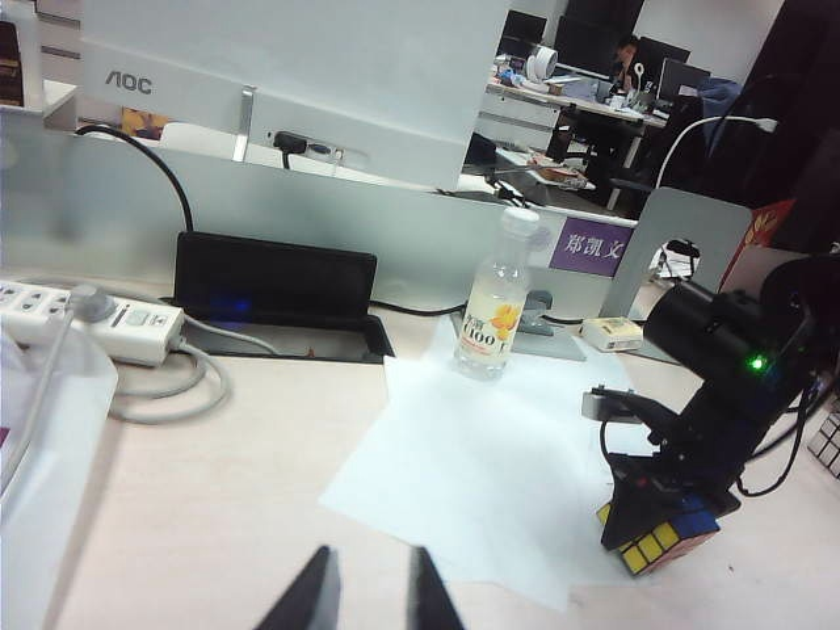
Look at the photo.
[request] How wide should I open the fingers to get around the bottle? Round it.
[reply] 6 cm.
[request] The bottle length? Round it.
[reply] 20 cm.
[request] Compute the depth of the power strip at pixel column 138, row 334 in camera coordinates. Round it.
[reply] 56 cm.
